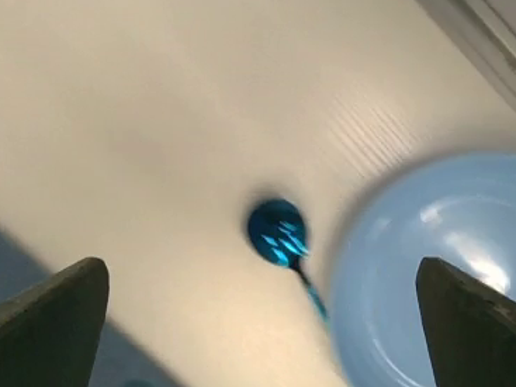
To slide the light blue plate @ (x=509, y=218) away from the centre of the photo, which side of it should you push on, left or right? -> left
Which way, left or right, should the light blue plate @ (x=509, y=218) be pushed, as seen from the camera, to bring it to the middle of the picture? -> left
